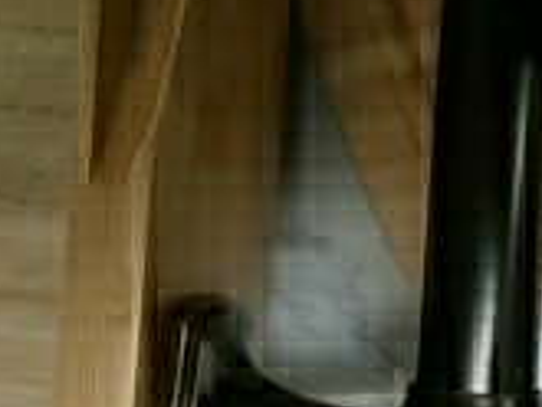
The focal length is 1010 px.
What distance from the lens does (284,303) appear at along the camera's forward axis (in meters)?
0.273

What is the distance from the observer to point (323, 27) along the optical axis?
257 mm

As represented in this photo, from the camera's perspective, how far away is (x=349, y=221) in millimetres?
268

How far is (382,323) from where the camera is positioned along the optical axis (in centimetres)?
26.6

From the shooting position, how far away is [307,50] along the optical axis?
10.26 inches
